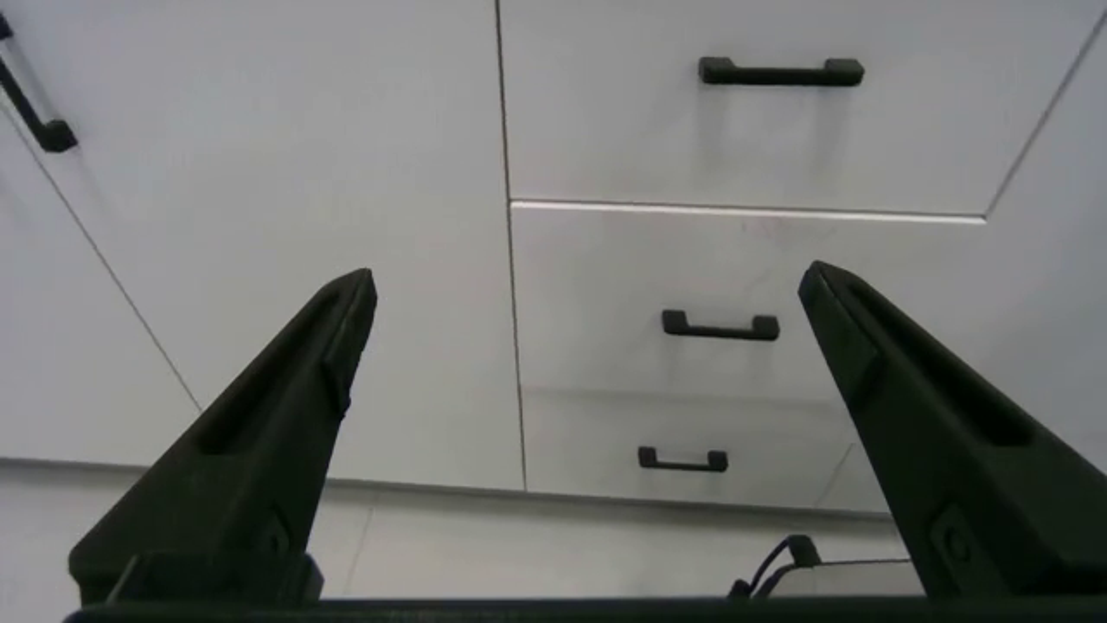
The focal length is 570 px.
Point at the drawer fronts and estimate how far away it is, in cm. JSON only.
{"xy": [744, 104], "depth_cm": 38.8}
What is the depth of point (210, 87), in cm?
39.9
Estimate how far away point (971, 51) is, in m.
0.359
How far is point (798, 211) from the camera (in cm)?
43.9
